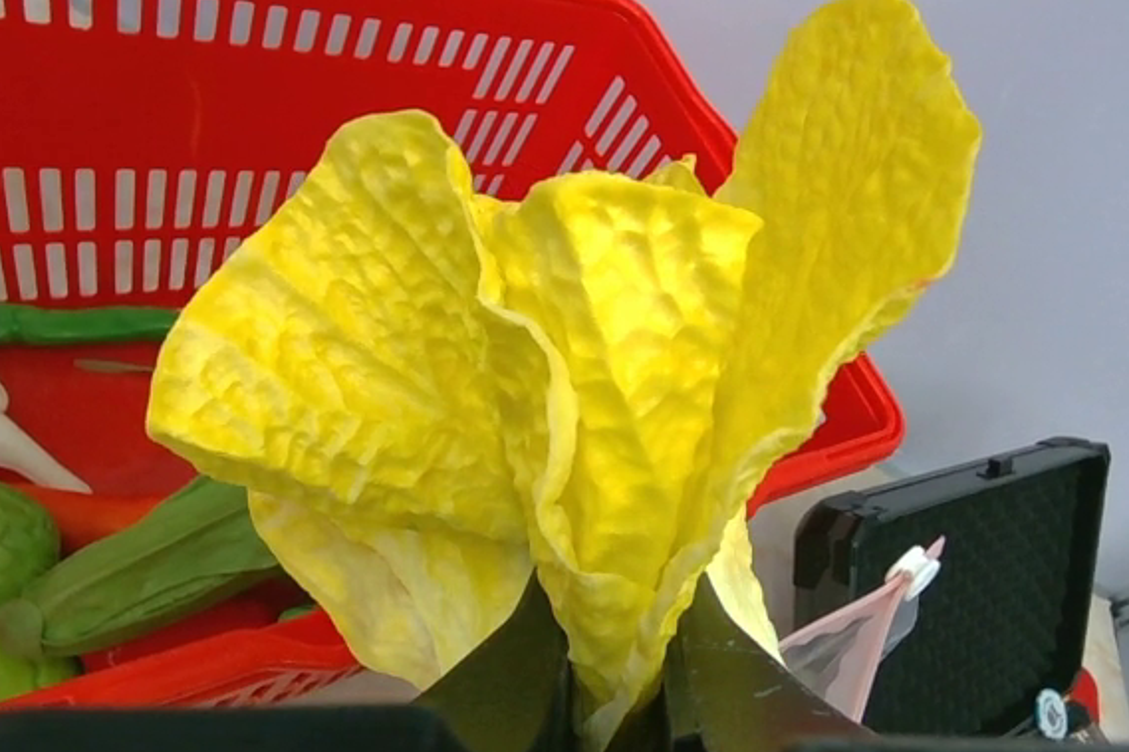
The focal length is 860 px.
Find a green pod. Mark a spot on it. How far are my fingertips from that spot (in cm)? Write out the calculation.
Where the fingertips would meet: at (627, 564), depth: about 14.9 cm
Green pod: at (189, 556), depth: about 35.1 cm
Forward = object depth - fingertip depth = 35.1 - 14.9 = 20.2 cm
Right of the fingertips: about -18.0 cm
Down from the fingertips: about 2.3 cm
Straight-line distance = sqrt(forward^2 + right^2 + down^2) = sqrt(20.2^2 + (-18.0)^2 + 2.3^2) = 27.2 cm
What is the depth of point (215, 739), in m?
0.03
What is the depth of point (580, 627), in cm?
10.1
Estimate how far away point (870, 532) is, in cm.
47.4
